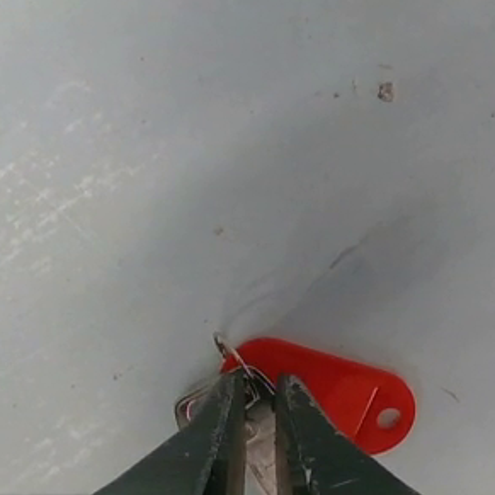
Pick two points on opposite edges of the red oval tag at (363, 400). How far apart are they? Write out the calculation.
True size ≈ 3.9 cm
Endpoints: (285, 341), (408, 433)
Size in pixels = √((408 − 285)² + (433 − 341)²) = 154 px
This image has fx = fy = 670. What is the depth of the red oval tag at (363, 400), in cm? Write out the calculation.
Distance = focal length × true size / size in pixels = 670 × 3.9 / 154 = 17.0 cm
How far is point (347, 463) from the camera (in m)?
0.094
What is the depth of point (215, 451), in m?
0.098
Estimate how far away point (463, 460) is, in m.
0.171
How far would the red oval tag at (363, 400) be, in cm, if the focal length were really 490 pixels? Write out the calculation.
Distance = focal length × true size / size in pixels = 490 × 3.9 / 154 = 12.4 cm
